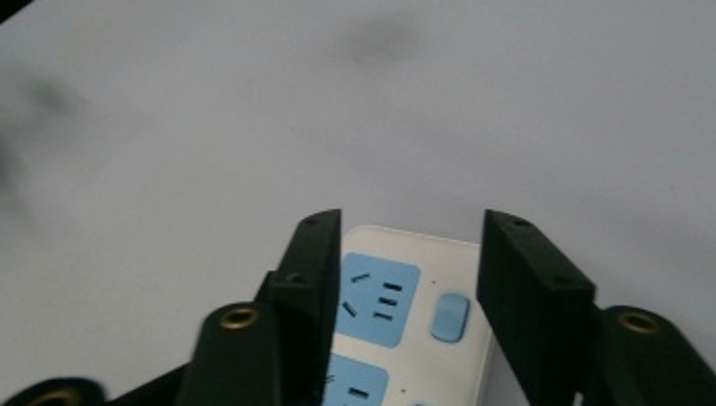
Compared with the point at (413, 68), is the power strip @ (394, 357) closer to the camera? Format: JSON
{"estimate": true}
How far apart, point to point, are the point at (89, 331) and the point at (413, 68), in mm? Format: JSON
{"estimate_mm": 239}
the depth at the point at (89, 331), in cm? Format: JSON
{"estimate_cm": 24.6}
